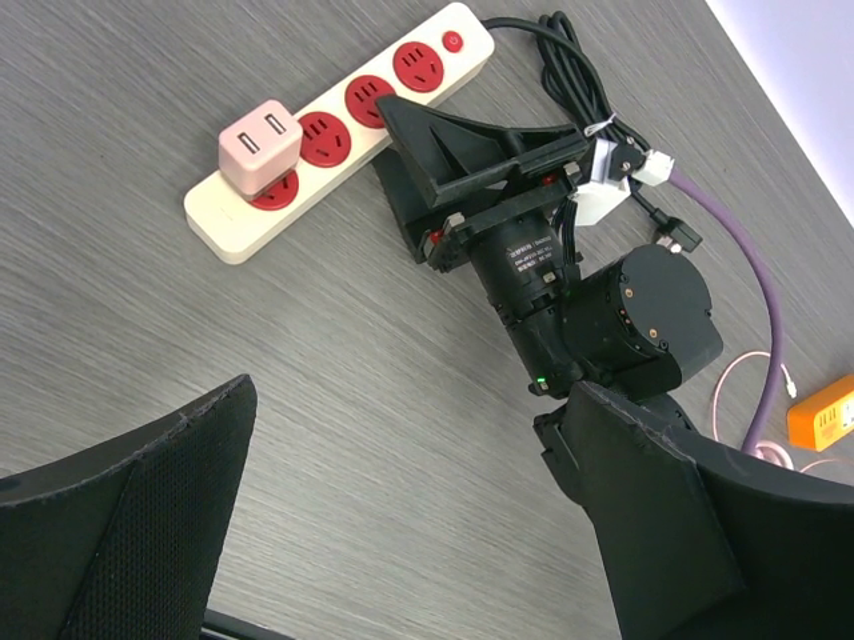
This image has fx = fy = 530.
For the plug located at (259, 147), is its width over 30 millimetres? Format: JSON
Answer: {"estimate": true}
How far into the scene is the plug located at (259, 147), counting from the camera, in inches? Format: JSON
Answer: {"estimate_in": 10.6}
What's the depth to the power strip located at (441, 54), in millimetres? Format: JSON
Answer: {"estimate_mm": 367}
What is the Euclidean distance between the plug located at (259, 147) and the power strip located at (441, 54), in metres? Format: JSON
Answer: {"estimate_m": 0.169}
